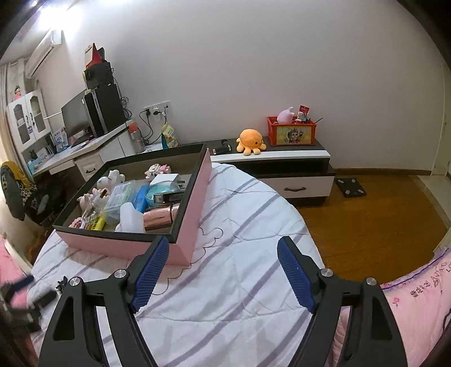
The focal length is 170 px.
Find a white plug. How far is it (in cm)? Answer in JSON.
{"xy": [131, 217], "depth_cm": 20.1}
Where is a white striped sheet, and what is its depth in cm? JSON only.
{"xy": [240, 282], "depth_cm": 16.7}
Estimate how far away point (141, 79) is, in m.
1.058
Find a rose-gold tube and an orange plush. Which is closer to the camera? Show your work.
Rose-gold tube: at (159, 216), depth ~ 21.6 cm
Orange plush: at (251, 141), depth ~ 103.8 cm
Comparison: 21.6 < 103.8
Closer: rose-gold tube
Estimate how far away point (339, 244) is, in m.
0.861
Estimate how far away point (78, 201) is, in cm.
27.9
